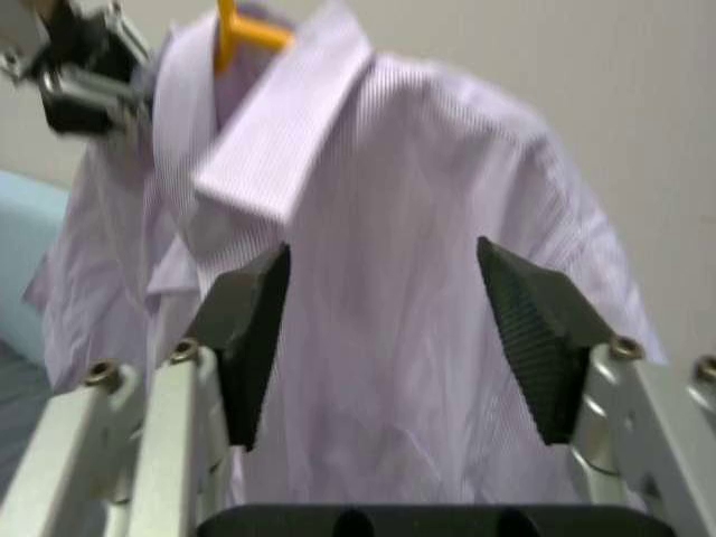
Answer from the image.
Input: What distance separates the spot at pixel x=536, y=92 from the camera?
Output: Close to 55.1 cm.
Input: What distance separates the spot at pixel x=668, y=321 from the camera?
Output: Close to 56.0 cm.
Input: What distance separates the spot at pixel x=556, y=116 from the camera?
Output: Close to 55.0 cm.
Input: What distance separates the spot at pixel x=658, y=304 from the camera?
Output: Close to 56.0 cm.
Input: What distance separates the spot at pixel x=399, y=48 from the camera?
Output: Close to 60.1 cm.
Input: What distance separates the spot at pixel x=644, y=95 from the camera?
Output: Close to 50.8 cm.
